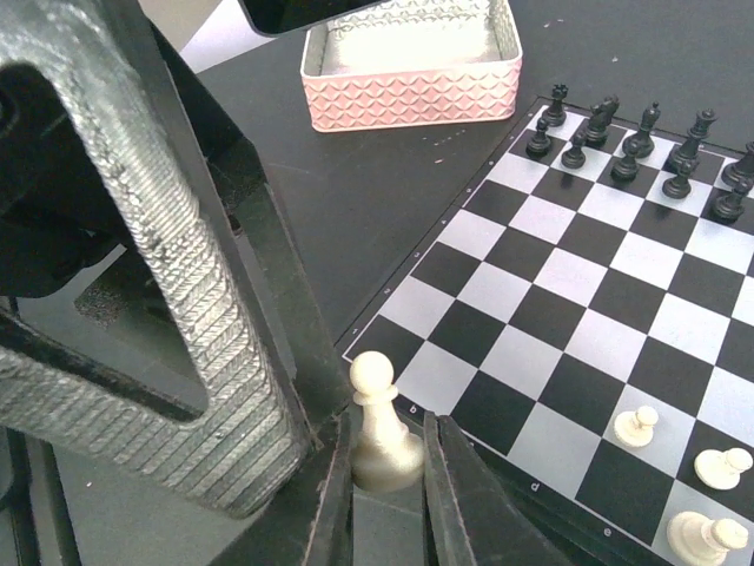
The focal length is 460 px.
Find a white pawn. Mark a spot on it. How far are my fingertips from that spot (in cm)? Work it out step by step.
Where the fingertips would meet: at (385, 444), depth ~ 9.6 cm
White pawn: at (389, 454), depth ~ 8.2 cm
Forward = object depth - fingertip depth = 8.2 - 9.6 = -1.4 cm
Right of the fingertips ~ 0.0 cm
Down from the fingertips ~ -0.3 cm
Distance = sqrt(forward**2 + right**2 + down**2) = sqrt((-1.4)**2 + 0.0**2 + (-0.3)**2) = 1.4 cm
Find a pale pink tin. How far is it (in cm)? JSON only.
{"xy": [462, 47], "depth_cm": 44.6}
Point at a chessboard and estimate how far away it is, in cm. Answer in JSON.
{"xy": [569, 300], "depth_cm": 25.0}
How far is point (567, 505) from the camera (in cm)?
19.3
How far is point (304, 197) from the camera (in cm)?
34.3
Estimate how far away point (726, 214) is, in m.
0.269
